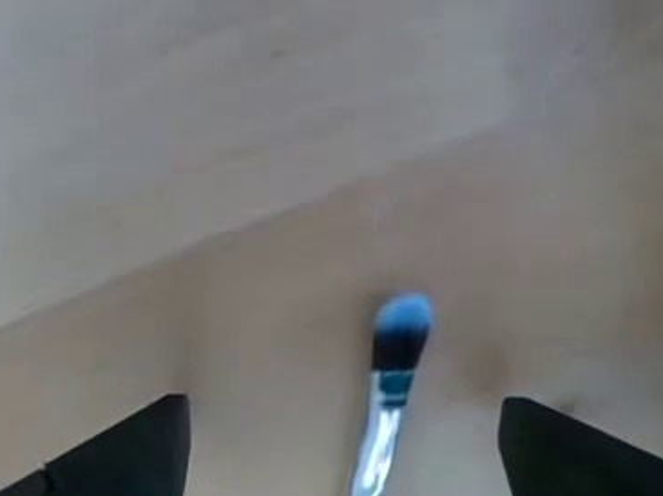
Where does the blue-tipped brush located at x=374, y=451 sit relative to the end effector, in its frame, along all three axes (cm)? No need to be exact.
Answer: 1 centimetre right, 1 centimetre down, 1 centimetre forward
